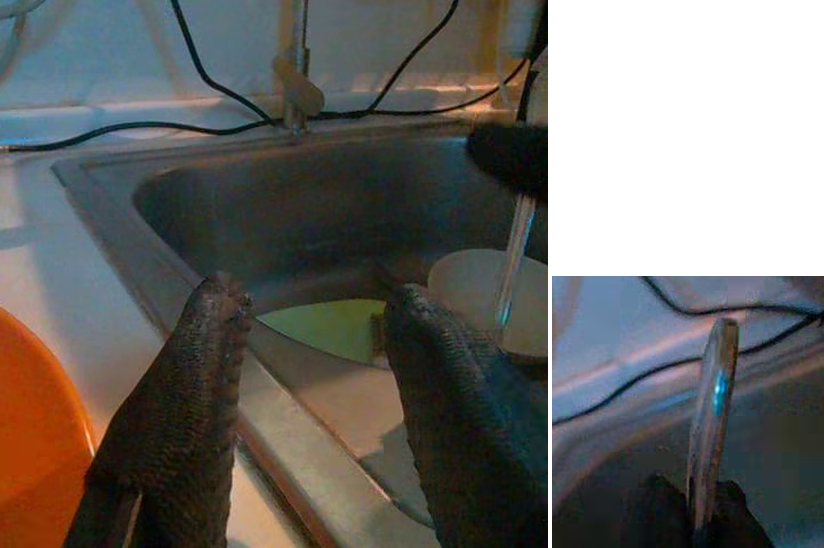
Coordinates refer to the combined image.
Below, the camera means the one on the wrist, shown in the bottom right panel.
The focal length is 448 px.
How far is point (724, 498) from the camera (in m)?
0.082
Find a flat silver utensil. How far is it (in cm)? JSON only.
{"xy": [712, 391], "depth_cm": 7.4}
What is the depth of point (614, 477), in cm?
34.5
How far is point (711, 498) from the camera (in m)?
0.078
